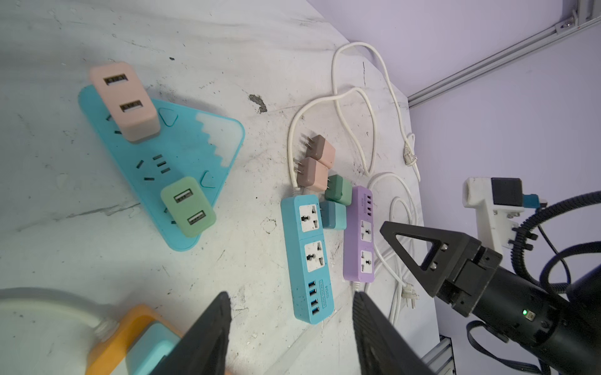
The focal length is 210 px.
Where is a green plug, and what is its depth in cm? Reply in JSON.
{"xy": [188, 206], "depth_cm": 15.8}
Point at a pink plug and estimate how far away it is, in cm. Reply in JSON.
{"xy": [125, 101], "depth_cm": 14.4}
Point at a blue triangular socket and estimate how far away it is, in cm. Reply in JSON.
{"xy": [182, 152], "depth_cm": 19.9}
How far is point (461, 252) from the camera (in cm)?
20.2
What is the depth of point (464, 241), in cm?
20.3
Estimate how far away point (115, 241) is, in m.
0.19
